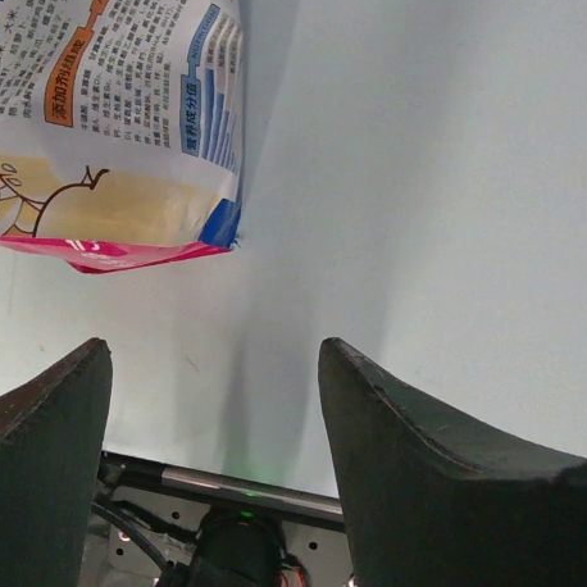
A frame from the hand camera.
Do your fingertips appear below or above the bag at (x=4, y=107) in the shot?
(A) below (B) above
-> (A) below
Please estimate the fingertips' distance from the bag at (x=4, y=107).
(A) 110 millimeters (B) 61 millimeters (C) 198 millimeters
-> (A) 110 millimeters
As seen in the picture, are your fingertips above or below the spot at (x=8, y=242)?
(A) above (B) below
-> (B) below
